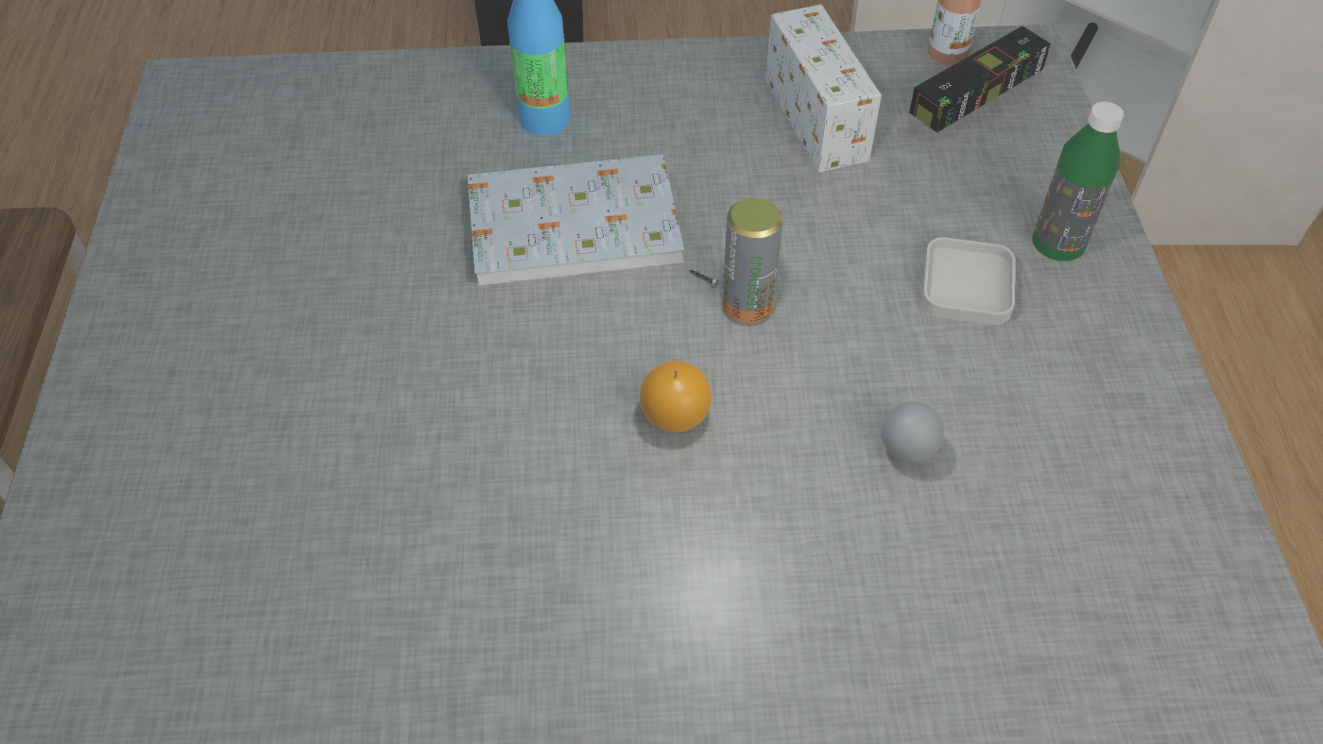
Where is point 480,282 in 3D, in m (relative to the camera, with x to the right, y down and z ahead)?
(-0.189, -0.093, 1.251)

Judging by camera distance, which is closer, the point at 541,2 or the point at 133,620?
the point at 133,620

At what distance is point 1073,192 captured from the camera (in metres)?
1.197

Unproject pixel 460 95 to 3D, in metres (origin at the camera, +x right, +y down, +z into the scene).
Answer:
(-0.242, -0.333, 1.439)

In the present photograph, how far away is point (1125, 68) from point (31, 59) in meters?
2.375

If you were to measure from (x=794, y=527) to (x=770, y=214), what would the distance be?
29.3 cm

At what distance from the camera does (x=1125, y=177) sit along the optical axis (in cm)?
237.7

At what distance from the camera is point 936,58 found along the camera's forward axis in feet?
4.837

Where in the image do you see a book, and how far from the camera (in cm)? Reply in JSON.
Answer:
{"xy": [573, 220], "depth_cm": 128.3}

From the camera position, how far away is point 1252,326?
2142 mm

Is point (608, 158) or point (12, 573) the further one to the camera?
point (608, 158)

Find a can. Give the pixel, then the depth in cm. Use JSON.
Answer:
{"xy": [751, 260], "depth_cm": 113.8}

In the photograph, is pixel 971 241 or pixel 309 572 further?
pixel 971 241

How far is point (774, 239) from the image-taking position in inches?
44.29

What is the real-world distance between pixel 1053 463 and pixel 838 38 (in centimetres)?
54.4

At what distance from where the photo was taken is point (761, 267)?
1148 millimetres

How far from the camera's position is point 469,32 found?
8.745ft

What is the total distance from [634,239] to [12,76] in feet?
6.427

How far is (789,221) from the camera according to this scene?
1.309m
